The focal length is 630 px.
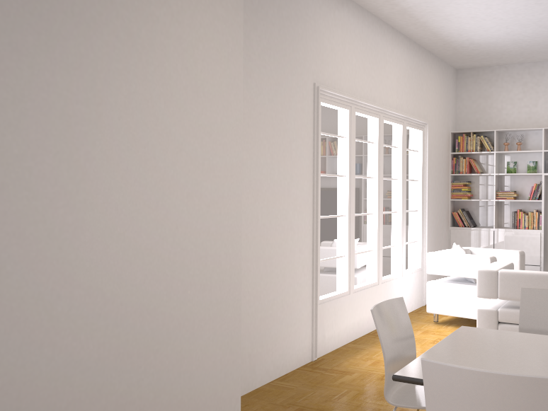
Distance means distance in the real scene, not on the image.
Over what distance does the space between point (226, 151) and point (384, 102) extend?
136 inches

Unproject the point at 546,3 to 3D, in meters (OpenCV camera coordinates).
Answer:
(2.81, -2.08, 6.38)

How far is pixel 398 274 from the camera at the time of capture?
25.2 ft

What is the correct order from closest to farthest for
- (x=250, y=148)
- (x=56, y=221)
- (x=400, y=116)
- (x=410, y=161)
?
(x=56, y=221) → (x=250, y=148) → (x=400, y=116) → (x=410, y=161)

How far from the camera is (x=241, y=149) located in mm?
4360

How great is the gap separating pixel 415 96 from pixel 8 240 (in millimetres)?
6341

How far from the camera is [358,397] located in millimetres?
4697

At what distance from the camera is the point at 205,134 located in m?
4.01

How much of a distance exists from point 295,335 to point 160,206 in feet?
7.47

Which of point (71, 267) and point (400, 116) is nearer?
point (71, 267)

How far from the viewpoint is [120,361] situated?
340 centimetres

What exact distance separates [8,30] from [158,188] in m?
1.20

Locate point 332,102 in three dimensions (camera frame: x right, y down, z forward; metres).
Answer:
(0.56, -0.99, 6.01)

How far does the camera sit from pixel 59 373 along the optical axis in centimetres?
305

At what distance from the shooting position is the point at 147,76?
11.6 ft

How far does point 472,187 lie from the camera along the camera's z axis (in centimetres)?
968

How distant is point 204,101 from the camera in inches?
157

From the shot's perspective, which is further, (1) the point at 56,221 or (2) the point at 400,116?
(2) the point at 400,116

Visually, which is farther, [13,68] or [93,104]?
[93,104]

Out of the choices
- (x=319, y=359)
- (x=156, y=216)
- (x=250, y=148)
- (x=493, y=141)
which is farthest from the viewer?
(x=493, y=141)

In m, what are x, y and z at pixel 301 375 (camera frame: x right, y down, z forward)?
(0.23, 1.42, 5.28)

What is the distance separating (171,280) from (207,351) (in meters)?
0.62

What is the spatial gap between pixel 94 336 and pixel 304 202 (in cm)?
269
